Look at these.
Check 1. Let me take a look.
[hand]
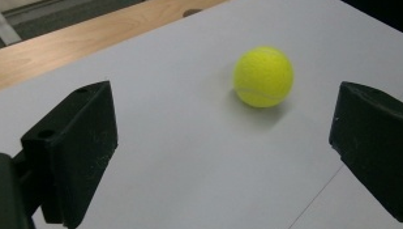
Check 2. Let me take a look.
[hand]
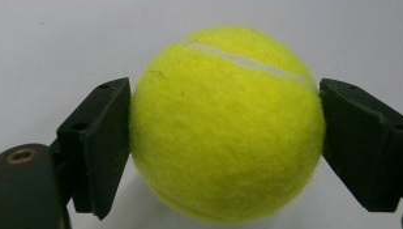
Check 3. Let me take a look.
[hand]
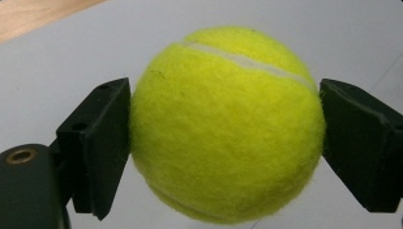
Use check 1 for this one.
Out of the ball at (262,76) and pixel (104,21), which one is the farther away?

pixel (104,21)

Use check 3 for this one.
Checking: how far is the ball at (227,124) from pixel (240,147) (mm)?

6 mm

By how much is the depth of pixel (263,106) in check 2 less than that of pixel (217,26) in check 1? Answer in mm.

364 mm

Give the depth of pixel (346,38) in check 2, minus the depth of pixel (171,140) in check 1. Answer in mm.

-71 mm

